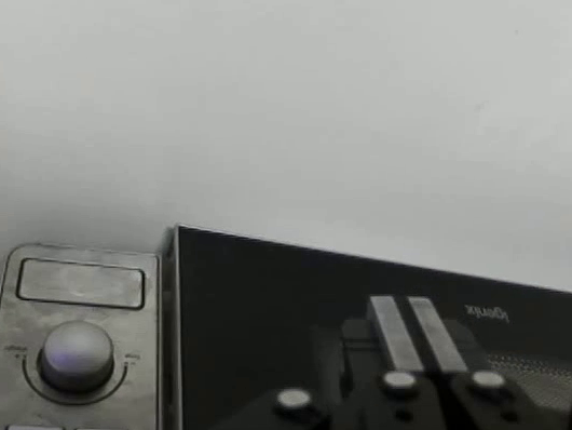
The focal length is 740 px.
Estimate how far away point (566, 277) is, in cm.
46.0
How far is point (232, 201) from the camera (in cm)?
38.8
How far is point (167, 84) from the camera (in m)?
0.334
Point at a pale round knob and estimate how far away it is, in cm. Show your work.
Position in the image: (77, 349)
Edge pixels: (39, 357), (112, 357)
Size in pixels = 112 - 39 = 73 px
Actual size ~ 3.1 cm
Depth = focal length * actual size / size in pixels = 740 * 3.1 / 73 = 31.4 cm
